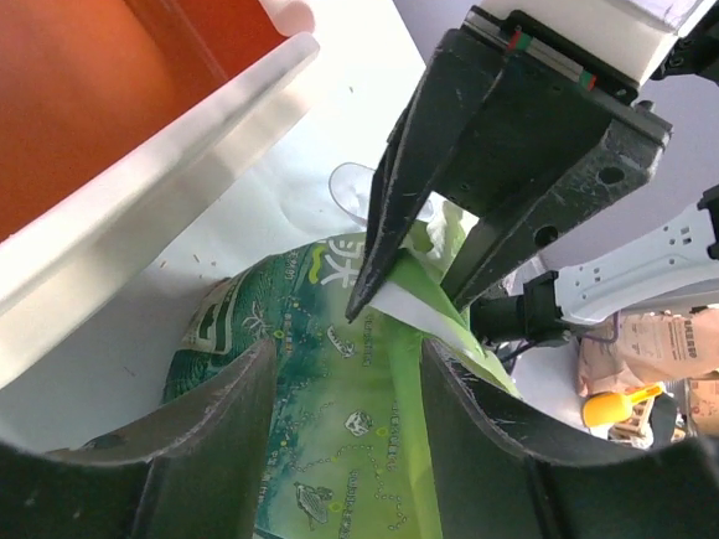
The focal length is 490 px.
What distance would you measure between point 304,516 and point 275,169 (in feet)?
1.039

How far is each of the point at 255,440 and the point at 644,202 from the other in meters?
0.886

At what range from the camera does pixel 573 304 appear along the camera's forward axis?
1.866ft

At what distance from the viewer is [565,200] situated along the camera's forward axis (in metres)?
0.169

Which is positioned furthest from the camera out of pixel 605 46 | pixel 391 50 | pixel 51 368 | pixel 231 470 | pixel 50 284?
pixel 391 50

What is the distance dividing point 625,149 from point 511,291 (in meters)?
0.639

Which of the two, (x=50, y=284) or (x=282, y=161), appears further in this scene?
(x=282, y=161)

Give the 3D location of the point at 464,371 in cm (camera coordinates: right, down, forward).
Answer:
(2.5, 2.4, 11.3)

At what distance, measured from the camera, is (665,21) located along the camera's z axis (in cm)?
13.9

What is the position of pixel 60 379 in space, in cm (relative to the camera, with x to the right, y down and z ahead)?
(-17.8, 6.6, 27.7)

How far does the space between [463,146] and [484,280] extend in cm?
5.4

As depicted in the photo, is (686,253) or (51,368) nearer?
(51,368)

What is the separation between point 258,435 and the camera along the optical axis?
120mm

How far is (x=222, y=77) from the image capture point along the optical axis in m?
0.413

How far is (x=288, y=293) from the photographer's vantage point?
270 mm

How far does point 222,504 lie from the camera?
0.087 m

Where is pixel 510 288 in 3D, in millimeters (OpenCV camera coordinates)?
(242, 30, 761)

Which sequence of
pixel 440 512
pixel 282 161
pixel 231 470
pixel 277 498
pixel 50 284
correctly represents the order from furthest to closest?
pixel 282 161
pixel 277 498
pixel 50 284
pixel 440 512
pixel 231 470

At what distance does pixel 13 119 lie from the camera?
28.1cm

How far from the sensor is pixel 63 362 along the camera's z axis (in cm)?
28.1

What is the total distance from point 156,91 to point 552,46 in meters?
0.305

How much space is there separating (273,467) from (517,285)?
0.653 metres

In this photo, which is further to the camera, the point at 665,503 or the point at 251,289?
the point at 251,289
